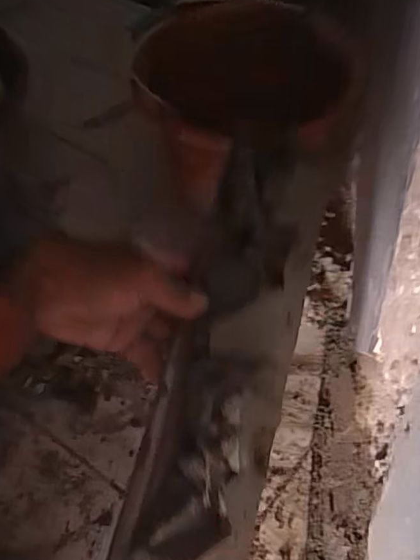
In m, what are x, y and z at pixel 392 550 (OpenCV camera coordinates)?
(0.133, 0.198, 0.321)

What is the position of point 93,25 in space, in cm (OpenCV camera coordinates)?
(-21.3, -43.4, 97.0)

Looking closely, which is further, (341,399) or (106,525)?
(341,399)

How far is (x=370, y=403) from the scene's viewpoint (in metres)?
0.441

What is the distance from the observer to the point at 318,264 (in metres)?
0.669

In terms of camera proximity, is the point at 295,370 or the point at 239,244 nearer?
the point at 239,244

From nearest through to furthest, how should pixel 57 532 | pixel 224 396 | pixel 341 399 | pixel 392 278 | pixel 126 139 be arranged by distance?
1. pixel 224 396
2. pixel 392 278
3. pixel 57 532
4. pixel 341 399
5. pixel 126 139

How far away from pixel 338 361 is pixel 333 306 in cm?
7.9

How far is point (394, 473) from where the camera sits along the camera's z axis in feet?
1.185

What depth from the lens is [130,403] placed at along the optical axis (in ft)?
1.893

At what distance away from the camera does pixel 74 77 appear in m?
1.038

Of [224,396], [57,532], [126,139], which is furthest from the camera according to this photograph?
[126,139]

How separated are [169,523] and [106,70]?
0.884 meters

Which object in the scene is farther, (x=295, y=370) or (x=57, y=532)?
(x=295, y=370)

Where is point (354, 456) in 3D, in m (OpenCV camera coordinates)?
(0.147, 0.183, 0.466)

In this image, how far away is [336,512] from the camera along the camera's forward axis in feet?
1.502

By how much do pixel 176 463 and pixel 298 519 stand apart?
27.3cm

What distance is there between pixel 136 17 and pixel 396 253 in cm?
69.7

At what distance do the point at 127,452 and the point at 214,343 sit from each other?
0.931ft

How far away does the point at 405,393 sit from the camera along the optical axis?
390mm

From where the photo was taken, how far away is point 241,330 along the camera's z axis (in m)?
0.327

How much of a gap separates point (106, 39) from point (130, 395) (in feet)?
2.173

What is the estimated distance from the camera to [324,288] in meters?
0.653
